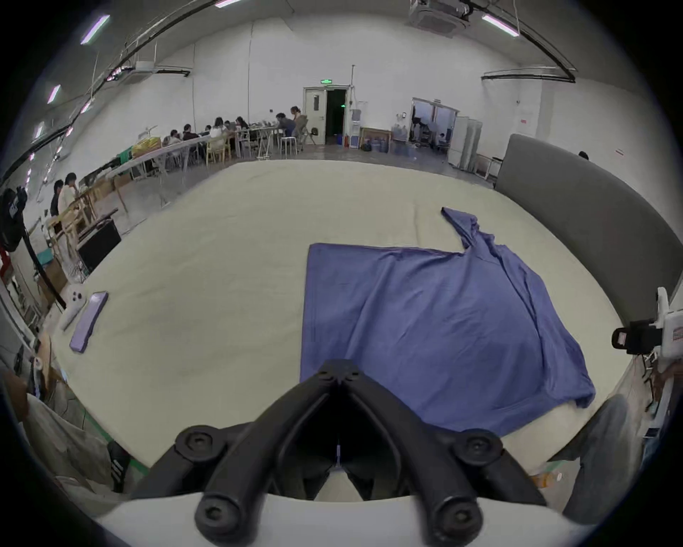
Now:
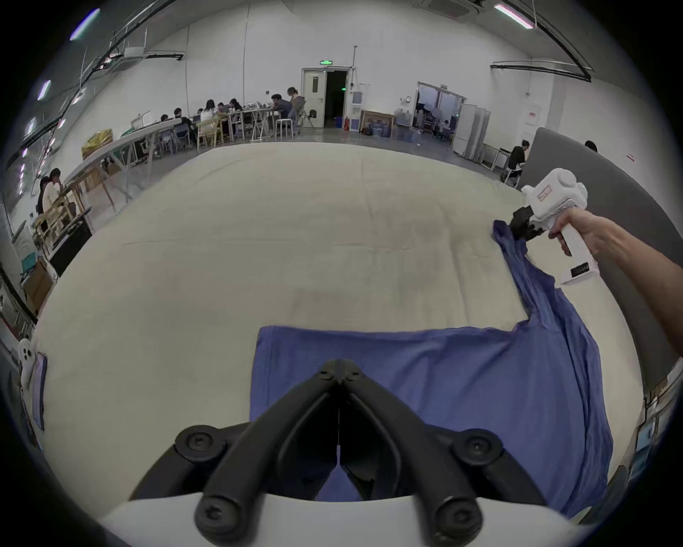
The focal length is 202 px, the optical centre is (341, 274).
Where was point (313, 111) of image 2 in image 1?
[314, 129]
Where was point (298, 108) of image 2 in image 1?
[301, 126]
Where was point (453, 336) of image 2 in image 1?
[408, 250]
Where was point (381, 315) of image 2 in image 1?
[370, 242]
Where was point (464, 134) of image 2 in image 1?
[458, 146]
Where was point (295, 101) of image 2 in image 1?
[298, 120]
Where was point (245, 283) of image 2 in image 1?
[298, 231]
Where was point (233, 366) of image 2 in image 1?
[298, 258]
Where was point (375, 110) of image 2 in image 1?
[373, 126]
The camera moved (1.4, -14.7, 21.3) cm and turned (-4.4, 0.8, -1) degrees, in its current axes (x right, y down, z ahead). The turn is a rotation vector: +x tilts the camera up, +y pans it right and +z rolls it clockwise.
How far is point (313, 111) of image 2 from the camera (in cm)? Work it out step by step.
Match in image 1: (314, 129)
Lens distortion: too large to triangulate
Depth ≈ 487.6 cm
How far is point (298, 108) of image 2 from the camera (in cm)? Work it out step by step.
Match in image 1: (301, 126)
Lens distortion: too large to triangulate
Depth ≈ 365.3 cm
